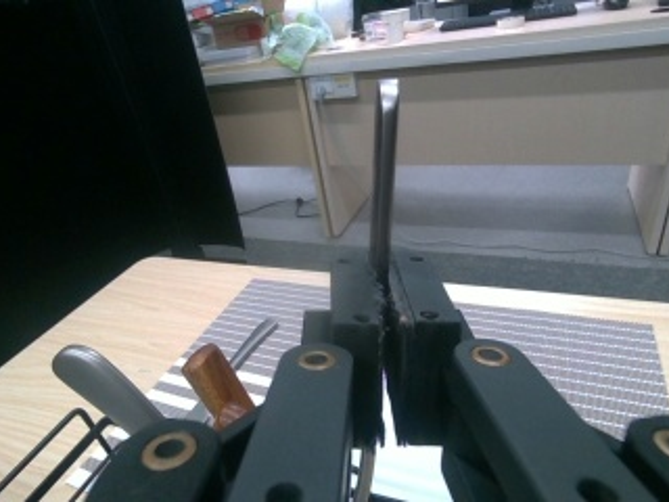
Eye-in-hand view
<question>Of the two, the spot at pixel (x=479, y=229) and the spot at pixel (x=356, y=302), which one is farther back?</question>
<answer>the spot at pixel (x=479, y=229)</answer>
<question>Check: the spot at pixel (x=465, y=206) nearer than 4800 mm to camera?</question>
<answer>yes</answer>
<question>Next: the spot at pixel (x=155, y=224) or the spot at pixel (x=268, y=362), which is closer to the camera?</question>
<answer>the spot at pixel (x=268, y=362)</answer>
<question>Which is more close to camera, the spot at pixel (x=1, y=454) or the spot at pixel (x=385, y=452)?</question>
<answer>the spot at pixel (x=385, y=452)</answer>
